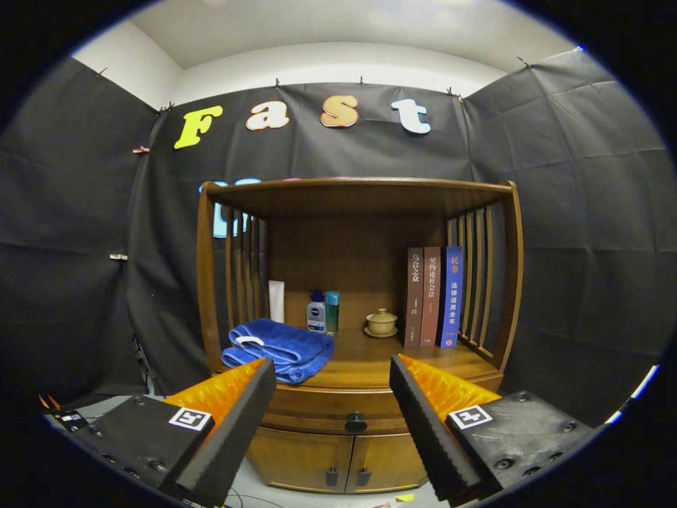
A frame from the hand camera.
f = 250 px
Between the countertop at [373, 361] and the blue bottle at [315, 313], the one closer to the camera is the countertop.
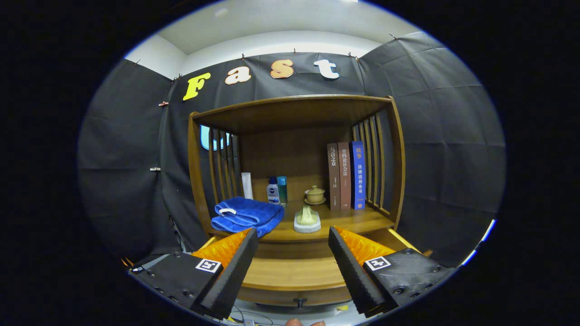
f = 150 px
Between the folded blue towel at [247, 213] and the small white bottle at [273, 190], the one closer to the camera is the folded blue towel.
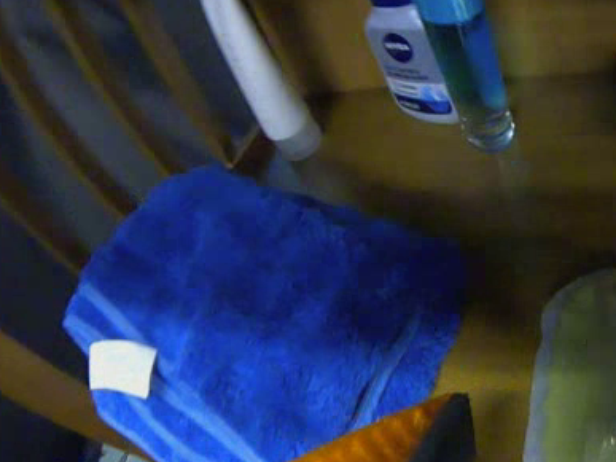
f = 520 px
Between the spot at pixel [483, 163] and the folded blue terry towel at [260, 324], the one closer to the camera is the folded blue terry towel at [260, 324].
